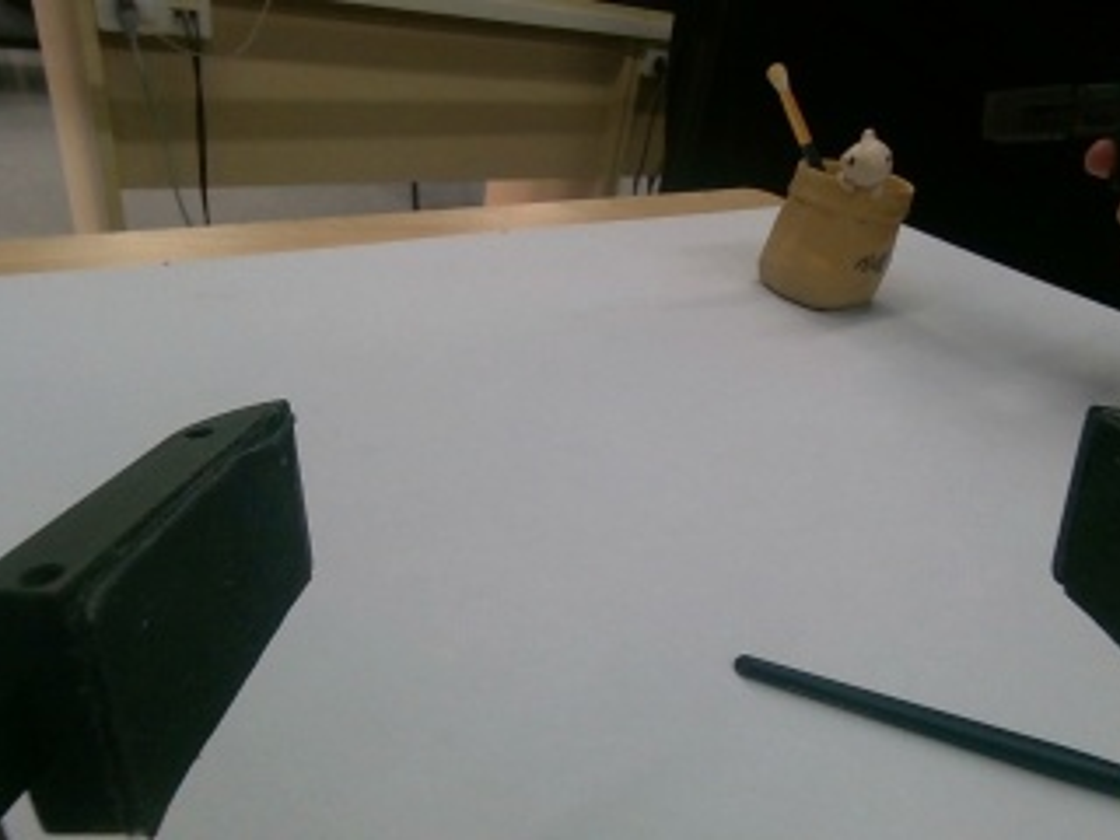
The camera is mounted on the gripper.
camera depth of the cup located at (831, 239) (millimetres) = 449
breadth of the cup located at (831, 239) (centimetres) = 7.3
